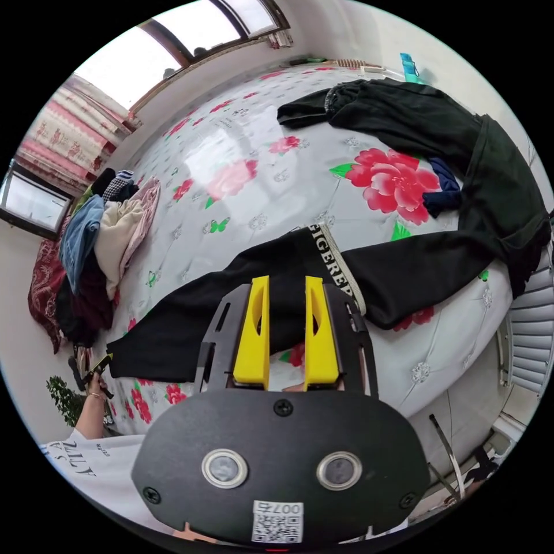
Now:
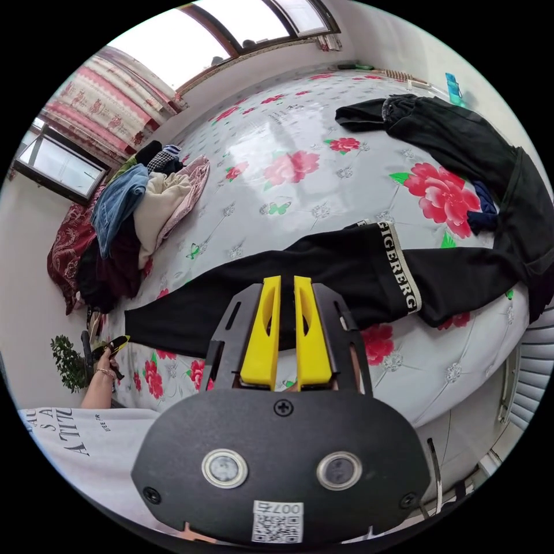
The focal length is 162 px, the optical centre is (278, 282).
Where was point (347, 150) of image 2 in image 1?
[286, 150]
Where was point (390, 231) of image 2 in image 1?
[323, 232]
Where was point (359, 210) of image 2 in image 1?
[297, 214]
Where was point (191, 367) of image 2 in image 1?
[167, 391]
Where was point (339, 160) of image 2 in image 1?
[277, 163]
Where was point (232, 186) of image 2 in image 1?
[179, 207]
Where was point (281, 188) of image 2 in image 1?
[221, 203]
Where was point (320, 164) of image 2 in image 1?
[258, 170]
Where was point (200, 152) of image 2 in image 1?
[152, 172]
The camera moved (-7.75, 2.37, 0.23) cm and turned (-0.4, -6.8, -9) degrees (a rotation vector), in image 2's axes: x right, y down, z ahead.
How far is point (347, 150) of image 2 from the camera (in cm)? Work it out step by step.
Match in image 1: (286, 150)
Lens distortion: too large to triangulate
Estimated depth ~ 34.8 cm
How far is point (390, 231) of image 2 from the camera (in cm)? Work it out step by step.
Match in image 1: (323, 232)
Lens distortion: too large to triangulate
Estimated depth ~ 22.3 cm
